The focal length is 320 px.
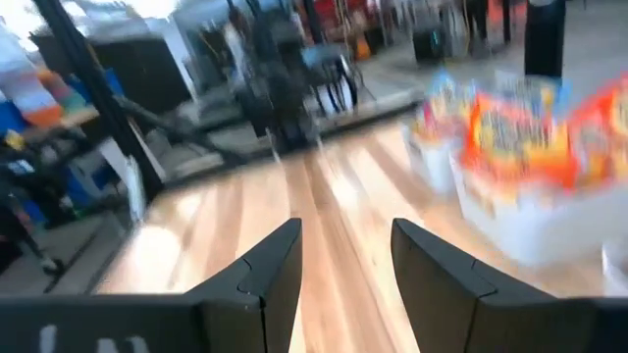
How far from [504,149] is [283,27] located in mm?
430

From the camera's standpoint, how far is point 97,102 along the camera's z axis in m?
0.65

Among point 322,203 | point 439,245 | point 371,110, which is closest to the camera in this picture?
point 439,245

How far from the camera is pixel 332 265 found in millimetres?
387

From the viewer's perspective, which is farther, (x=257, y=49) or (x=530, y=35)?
(x=530, y=35)

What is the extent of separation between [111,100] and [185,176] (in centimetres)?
22.8

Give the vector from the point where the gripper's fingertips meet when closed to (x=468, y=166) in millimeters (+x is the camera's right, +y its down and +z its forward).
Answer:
(153, -33, 236)

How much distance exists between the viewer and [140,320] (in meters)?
0.03

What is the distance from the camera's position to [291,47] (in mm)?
583

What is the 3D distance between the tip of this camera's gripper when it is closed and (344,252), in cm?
30.2

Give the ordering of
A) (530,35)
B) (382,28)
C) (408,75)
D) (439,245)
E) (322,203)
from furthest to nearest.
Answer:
(382,28) → (408,75) → (530,35) → (322,203) → (439,245)

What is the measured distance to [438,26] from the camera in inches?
177.07

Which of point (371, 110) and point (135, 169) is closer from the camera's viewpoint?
point (135, 169)

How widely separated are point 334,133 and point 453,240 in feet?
1.58

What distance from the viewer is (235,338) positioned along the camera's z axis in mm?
47

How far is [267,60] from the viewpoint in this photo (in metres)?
0.59

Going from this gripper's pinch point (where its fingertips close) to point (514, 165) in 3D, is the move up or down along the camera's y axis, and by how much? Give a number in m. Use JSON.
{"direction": "up", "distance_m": 0.033}

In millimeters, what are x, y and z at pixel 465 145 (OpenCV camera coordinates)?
(186, -43, 401)

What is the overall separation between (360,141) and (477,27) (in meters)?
4.83

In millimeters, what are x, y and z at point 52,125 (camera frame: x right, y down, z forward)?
(-1805, -370, 2129)

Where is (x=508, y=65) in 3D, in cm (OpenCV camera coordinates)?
(224.9, -135.1, 371.8)

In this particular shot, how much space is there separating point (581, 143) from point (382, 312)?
26.1cm

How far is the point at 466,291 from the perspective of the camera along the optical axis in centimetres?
6.0

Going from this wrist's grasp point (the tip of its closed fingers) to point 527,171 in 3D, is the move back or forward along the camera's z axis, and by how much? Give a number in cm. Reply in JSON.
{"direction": "forward", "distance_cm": 20.8}

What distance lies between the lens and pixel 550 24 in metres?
1.11

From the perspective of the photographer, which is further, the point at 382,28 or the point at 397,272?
the point at 382,28

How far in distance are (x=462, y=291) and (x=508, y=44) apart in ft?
18.02
